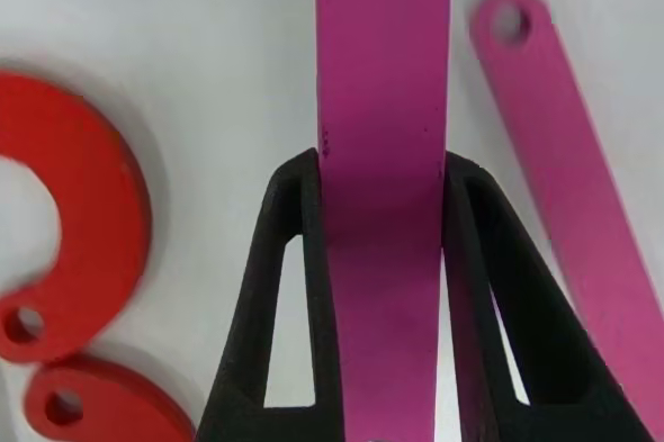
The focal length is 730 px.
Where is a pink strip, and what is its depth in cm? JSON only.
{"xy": [512, 30], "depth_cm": 17.0}
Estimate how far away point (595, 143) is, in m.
0.17
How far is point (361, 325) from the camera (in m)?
0.13
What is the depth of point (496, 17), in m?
0.17
